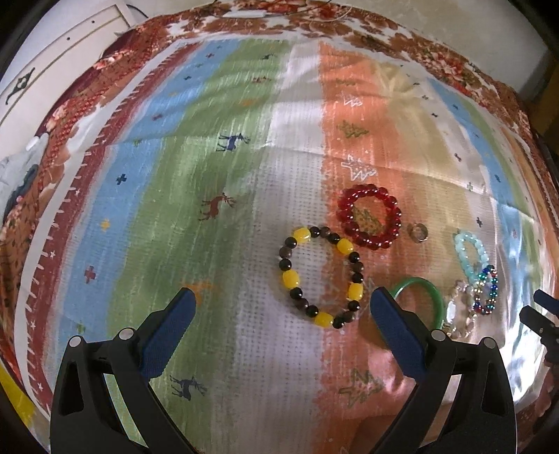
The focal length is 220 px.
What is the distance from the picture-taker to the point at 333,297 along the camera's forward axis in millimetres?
166

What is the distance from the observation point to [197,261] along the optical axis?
169mm

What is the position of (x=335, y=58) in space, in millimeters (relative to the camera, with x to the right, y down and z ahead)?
(111, -366, 336)

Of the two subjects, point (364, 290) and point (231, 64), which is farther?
point (231, 64)

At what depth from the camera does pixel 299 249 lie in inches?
7.08

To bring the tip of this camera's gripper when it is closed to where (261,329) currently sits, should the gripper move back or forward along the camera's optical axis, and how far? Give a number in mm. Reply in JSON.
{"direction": "forward", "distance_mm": 20}

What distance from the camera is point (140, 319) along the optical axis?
143 millimetres

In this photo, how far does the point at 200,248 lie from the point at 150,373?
0.128 meters

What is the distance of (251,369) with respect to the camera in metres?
0.136

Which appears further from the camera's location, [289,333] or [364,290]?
[364,290]

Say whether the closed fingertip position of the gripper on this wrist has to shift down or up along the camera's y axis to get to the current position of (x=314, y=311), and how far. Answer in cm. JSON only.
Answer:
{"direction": "down", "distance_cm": 2.6}

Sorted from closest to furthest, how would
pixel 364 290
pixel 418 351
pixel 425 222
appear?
pixel 418 351
pixel 364 290
pixel 425 222

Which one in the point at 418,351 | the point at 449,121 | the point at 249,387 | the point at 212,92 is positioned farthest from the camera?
the point at 449,121

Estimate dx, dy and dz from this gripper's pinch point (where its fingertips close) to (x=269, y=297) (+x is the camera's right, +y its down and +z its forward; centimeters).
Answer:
(-1.0, 1.7, 3.1)

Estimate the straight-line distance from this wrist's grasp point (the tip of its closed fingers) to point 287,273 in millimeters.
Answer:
33

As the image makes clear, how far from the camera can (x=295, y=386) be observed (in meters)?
0.133

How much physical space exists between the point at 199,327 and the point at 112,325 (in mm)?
92

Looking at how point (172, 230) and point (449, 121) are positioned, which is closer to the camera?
point (172, 230)

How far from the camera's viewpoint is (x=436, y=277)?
0.588ft

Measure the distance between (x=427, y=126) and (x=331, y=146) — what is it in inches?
8.30

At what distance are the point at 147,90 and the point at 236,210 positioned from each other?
12.87 inches

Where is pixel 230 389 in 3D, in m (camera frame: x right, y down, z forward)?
(-0.040, 0.120, 0.127)

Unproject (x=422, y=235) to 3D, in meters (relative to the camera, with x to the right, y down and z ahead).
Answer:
(0.149, 0.006, 0.196)

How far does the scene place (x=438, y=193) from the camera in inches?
8.62

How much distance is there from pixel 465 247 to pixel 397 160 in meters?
0.142

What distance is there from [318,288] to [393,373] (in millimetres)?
110

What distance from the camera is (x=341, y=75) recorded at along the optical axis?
307mm
